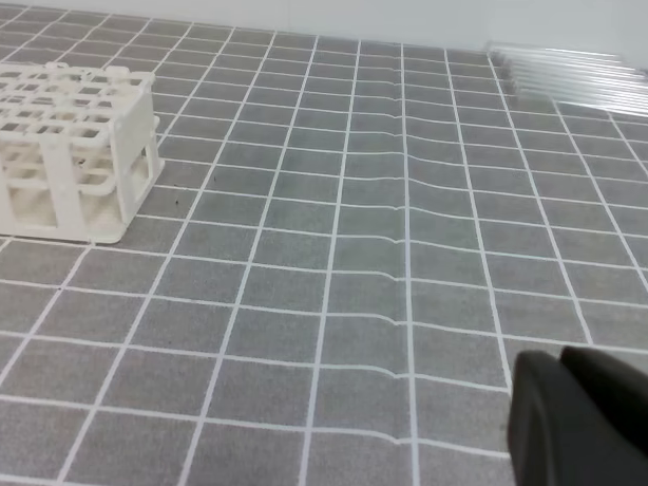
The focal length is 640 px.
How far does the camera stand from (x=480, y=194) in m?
0.461

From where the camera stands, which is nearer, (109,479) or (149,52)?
(109,479)

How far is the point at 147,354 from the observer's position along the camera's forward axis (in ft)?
1.019

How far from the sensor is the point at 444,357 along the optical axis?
12.70 inches

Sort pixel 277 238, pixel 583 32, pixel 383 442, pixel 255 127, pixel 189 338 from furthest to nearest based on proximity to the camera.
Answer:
1. pixel 583 32
2. pixel 255 127
3. pixel 277 238
4. pixel 189 338
5. pixel 383 442

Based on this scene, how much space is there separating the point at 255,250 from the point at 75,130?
0.120 metres

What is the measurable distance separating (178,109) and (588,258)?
34.2 cm

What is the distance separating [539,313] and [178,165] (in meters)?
0.267

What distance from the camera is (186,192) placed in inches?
17.16

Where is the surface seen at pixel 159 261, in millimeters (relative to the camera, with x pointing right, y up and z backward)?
(-95, -11, -371)

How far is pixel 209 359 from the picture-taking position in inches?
12.20

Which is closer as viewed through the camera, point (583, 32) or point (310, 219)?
point (310, 219)

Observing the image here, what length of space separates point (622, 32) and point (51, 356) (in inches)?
26.05

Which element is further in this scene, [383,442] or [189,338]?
[189,338]

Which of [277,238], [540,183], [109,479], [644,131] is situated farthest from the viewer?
[644,131]

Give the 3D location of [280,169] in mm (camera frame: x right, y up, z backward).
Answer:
(-32, 54, -470)

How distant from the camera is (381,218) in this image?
426 millimetres

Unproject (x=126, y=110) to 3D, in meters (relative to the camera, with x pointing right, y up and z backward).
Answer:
(-0.115, 0.077, -0.375)

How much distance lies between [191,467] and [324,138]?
31.6 centimetres

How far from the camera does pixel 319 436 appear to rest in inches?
10.90

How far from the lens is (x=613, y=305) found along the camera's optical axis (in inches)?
14.46

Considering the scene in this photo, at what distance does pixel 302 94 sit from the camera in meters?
0.590

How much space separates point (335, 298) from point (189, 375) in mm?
93
